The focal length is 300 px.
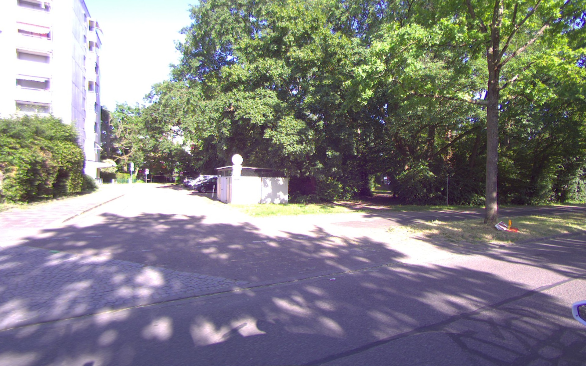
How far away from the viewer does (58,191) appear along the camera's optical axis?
16324 mm

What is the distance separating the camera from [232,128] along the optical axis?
18.6 metres

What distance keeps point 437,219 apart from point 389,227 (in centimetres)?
276

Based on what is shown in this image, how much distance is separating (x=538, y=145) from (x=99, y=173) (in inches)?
2212

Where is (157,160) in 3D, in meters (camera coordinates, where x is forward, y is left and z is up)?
(73.30, 33.72, 5.82)

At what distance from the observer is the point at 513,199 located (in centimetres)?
2447

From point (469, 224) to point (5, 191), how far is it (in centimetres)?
1648

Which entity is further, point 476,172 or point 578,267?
point 476,172

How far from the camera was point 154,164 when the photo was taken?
74.3m

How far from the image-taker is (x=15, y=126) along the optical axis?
12356 millimetres

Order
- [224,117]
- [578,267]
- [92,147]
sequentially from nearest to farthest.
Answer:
[578,267] < [224,117] < [92,147]

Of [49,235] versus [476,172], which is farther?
[476,172]

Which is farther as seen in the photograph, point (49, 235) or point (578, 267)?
point (49, 235)

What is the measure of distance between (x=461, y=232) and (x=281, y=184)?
11234mm

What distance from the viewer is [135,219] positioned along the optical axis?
9.64 m

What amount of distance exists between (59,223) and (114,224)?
1.50m

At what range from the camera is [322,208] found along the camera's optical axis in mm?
14363

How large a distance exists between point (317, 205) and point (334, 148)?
10.7 feet

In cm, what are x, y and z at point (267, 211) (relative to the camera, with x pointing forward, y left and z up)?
(1238, 116, -103)

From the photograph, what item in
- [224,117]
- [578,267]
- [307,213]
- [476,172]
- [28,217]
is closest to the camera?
[578,267]

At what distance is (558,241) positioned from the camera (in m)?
9.01

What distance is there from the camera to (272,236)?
26.1 ft

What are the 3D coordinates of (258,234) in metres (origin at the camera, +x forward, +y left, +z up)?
(8.13, 0.99, -1.29)
